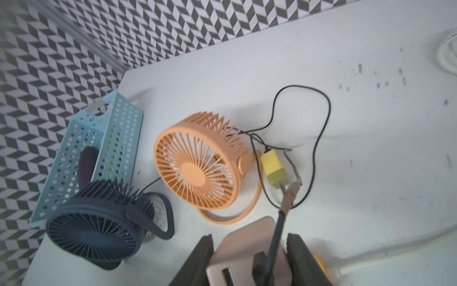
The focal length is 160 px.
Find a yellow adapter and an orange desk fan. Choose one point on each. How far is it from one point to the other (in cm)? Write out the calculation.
Yellow adapter: at (271, 168), depth ≈ 22.5 cm
Orange desk fan: at (198, 168), depth ≈ 20.8 cm
Offset across the image ≈ 10.0 cm
Depth offset = 22.5 − 20.8 = 1.7 cm
Distance = √(offset across the image² + depth offset²) = √(10.0² + 1.7²) = 10.1 cm
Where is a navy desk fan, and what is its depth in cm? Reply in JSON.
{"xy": [96, 230], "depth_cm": 23.6}
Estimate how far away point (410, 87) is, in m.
0.232
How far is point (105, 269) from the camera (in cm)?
29.2
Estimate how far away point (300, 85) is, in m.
0.301
